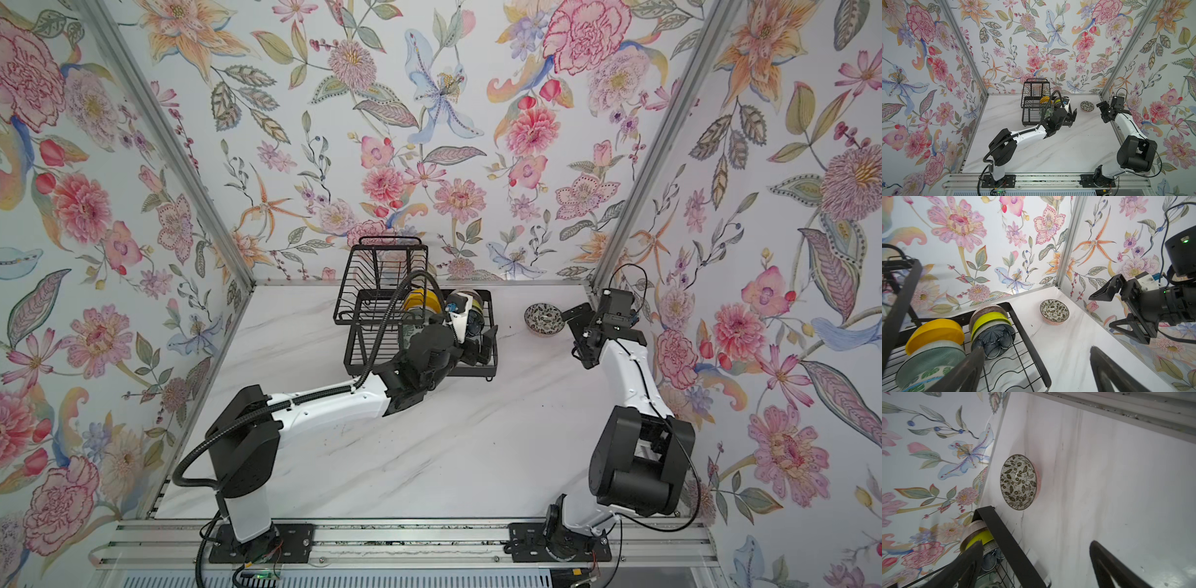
Say how far the tool tip is from the yellow bowl at (x=934, y=330).
(1) 0.925 m (2) 0.291 m (3) 0.428 m (4) 0.629 m
(2)

In a straight line, how far is the pink-brown ribbed bowl at (x=987, y=309) from the fingertips?
(1) 0.566 m (2) 0.273 m
(2)

